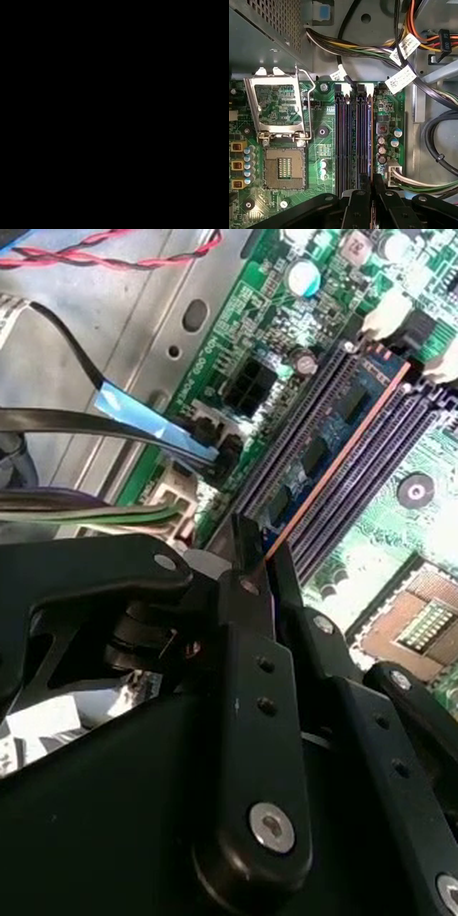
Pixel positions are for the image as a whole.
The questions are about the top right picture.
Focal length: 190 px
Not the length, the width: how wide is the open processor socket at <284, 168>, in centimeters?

4.0 centimeters.

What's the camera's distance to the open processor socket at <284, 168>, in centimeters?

19.1 centimeters.

